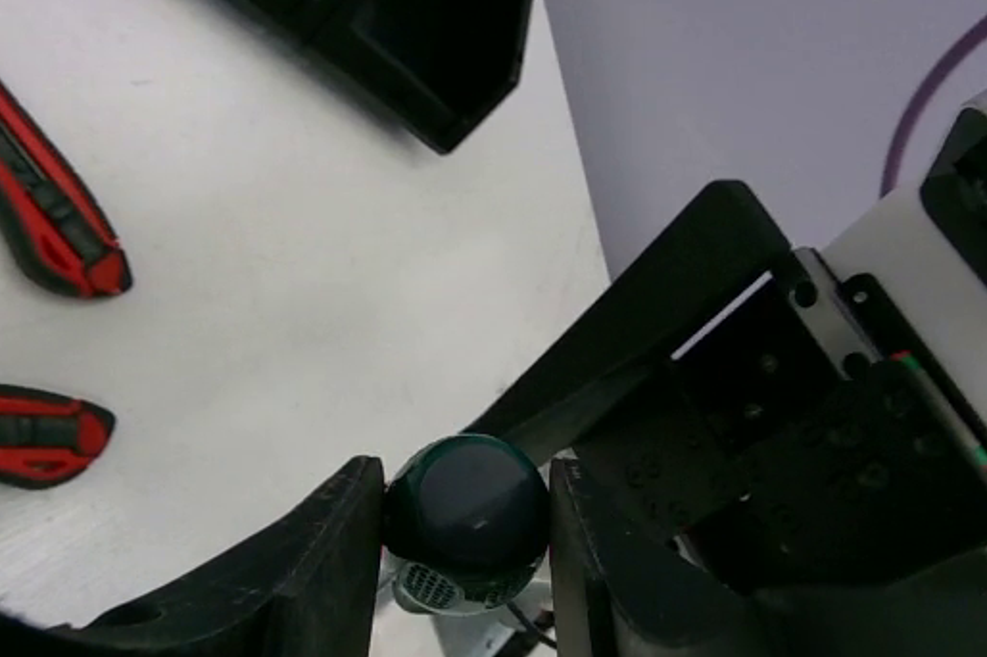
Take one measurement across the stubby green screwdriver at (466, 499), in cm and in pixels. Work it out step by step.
Physical size ≈ 3.4 cm
Edge pixels: (466, 435), (466, 615)
Size in pixels = 615 − 435 = 180 px
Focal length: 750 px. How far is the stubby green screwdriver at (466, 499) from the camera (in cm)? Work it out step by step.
Distance from the camera = focal length × physical size ÷ size in pixels = 750 × 3.4 ÷ 180 = 14.2 cm
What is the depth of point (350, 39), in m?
0.400
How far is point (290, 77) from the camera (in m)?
0.418
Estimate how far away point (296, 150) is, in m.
0.420
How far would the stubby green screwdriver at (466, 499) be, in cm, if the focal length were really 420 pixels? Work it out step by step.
Distance from the camera = focal length × physical size ÷ size in pixels = 420 × 3.4 ÷ 180 = 7.9 cm
